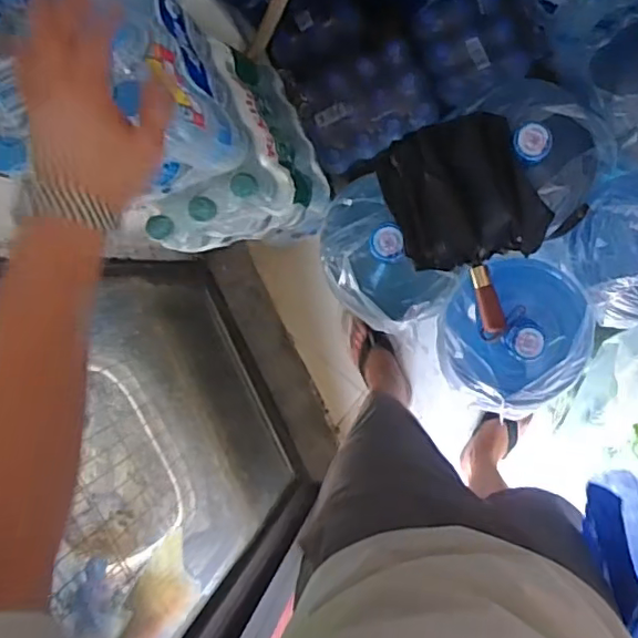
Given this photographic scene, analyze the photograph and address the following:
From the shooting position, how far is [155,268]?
1.182 meters

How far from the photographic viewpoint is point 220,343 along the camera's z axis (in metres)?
1.358

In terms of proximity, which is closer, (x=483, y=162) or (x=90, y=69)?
(x=90, y=69)

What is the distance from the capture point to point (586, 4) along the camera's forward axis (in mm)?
908

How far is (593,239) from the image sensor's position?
952mm

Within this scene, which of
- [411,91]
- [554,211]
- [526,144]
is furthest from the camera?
[411,91]

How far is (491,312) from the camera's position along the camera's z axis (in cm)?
95.7

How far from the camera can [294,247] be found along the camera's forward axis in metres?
1.383

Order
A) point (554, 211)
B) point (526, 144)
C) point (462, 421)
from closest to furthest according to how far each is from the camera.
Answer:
point (526, 144), point (554, 211), point (462, 421)

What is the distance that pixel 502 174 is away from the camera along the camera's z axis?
885 millimetres

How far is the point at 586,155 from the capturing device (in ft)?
3.077

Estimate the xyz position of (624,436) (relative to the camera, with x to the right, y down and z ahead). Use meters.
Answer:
(0.593, 0.228, 1.124)

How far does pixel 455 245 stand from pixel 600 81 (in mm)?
401

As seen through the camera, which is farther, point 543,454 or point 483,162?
point 543,454

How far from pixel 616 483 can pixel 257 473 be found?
2.905 feet

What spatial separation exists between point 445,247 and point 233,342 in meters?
0.672

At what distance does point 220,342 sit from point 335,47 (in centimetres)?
64.3

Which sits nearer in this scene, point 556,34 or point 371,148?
point 556,34

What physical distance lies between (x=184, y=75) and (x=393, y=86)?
615 mm

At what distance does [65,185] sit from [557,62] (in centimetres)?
94.7

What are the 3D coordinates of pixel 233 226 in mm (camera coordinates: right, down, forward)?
(-106, -124, 847)

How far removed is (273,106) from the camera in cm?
96.2

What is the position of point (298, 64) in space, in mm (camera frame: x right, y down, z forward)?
(-31, -490, 1203)
